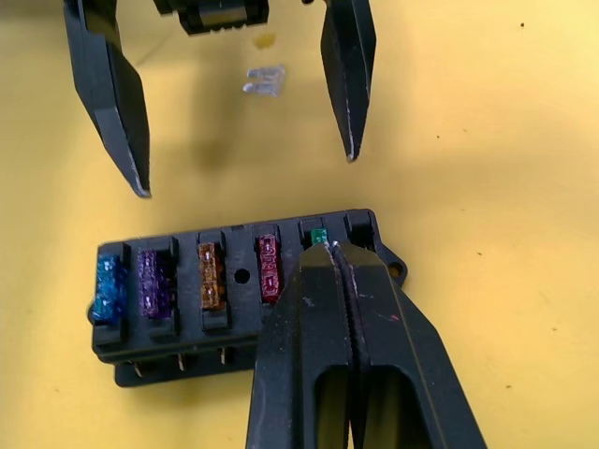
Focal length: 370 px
How far is the surface at (239,264) from me, looking through this camera?
a. 11.9 centimetres
b. 24.0 centimetres
a
Say the depth of the surface at (164,306).
a. 11.2 centimetres
b. 5.4 centimetres
c. 7.8 centimetres
a
Can you tell if the surface at (217,267) is closer to the camera than the surface at (272,79)?
a. Yes
b. No
a
